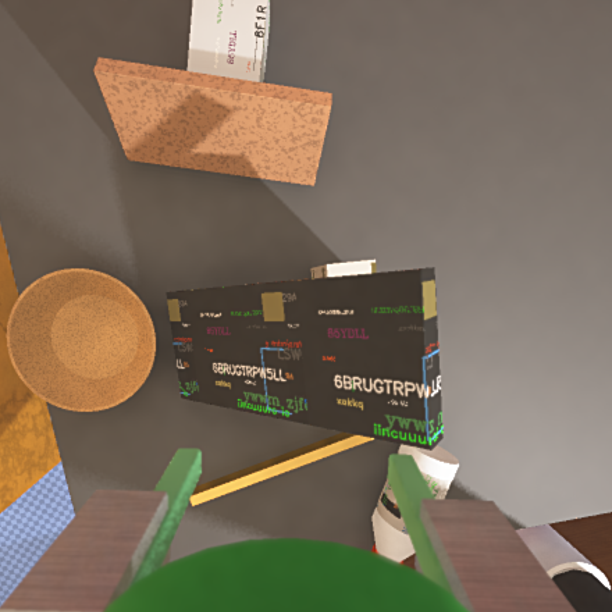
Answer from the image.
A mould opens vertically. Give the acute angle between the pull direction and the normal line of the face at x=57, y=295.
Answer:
51 degrees
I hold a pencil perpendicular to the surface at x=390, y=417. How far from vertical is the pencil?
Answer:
42 degrees
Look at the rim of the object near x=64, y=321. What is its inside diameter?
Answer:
0.119 m
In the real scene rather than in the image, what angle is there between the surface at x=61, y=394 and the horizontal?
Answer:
51 degrees
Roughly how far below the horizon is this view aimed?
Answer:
84 degrees
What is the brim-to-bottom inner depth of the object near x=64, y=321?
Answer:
0.025 m
